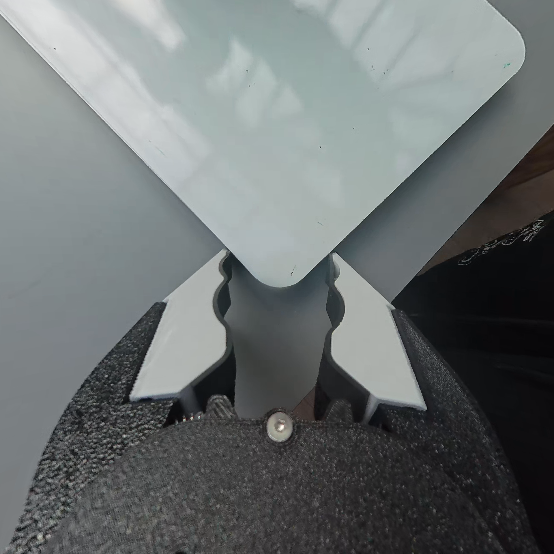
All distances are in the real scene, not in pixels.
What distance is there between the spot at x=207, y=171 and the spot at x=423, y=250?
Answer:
Around 14.7 cm
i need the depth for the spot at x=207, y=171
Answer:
Around 14.2 cm
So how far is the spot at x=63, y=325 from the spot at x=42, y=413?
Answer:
Around 5.4 cm
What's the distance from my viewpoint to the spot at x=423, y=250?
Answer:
Around 15.4 cm
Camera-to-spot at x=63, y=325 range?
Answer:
Around 14.8 cm
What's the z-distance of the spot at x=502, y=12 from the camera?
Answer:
Around 16.4 cm
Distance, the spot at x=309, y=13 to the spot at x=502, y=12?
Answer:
Around 14.1 cm
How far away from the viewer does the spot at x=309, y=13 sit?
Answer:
Around 14.9 cm
